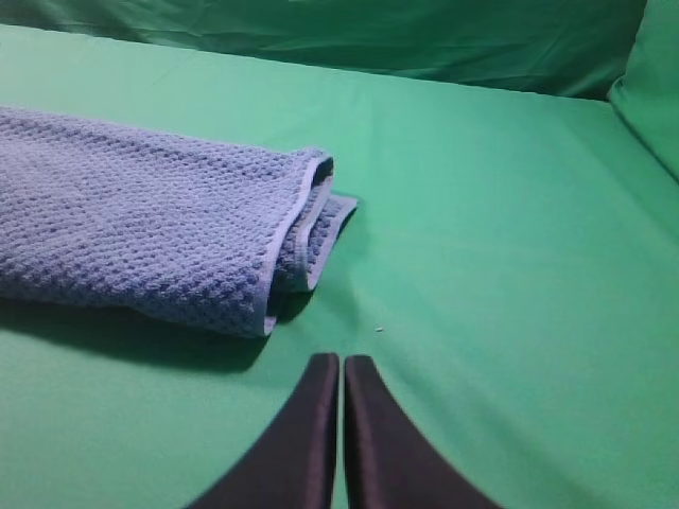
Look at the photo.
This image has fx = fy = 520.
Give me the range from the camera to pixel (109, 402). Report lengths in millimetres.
262 mm
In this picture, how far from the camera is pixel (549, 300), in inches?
13.4 in
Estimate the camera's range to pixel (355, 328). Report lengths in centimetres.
31.1 cm
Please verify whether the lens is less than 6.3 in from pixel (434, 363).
no
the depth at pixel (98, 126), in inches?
16.7 in
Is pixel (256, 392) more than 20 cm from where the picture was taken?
yes
